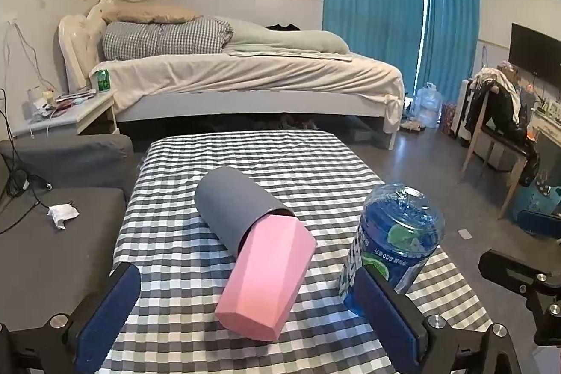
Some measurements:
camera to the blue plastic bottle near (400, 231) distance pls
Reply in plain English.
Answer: Roughly 160 millimeters from the viewpoint.
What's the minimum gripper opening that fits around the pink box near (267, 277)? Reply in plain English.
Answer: Looks like 55 millimeters.
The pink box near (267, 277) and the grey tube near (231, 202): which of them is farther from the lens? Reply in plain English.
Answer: The grey tube is further away.
